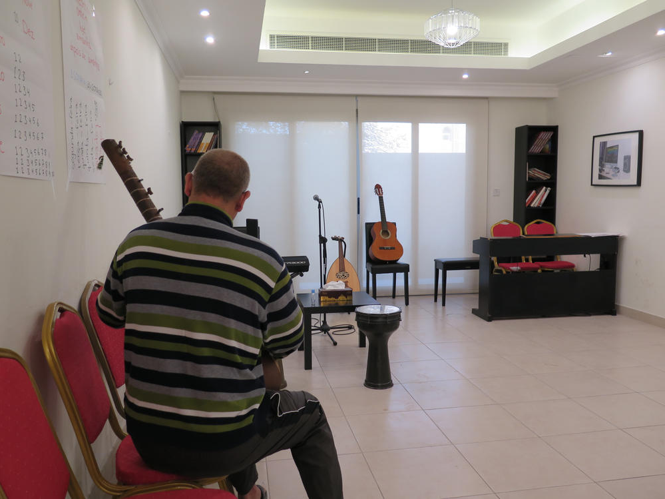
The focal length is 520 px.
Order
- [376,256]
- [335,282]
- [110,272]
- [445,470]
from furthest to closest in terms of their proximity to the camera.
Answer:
1. [376,256]
2. [335,282]
3. [445,470]
4. [110,272]

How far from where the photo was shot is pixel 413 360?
4.18m

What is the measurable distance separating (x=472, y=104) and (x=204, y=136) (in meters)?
3.51

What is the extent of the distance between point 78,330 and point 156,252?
0.53m

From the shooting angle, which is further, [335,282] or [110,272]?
[335,282]

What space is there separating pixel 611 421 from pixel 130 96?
3.46m

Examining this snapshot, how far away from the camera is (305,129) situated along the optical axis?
6.60 m

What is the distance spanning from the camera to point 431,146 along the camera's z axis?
6.85 metres

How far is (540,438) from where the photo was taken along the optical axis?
2815mm

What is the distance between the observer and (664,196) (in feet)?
16.6

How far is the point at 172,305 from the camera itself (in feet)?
4.55

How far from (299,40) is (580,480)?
502 cm

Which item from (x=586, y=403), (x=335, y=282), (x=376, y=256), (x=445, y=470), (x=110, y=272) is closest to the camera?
(x=110, y=272)

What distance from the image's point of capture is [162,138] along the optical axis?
4.59m

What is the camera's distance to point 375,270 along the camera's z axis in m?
6.16

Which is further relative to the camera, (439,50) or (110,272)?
(439,50)

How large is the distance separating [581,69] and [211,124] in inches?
170

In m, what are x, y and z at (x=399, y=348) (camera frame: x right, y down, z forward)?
(0.58, 0.86, 4.50)

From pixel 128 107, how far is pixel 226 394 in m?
2.34

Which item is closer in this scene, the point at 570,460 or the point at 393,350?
the point at 570,460

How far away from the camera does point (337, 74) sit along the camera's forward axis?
6.07m

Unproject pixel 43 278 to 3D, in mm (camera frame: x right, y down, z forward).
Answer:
(-935, 95, 1680)

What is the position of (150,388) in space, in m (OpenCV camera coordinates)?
(-0.50, 0.38, 1.41)
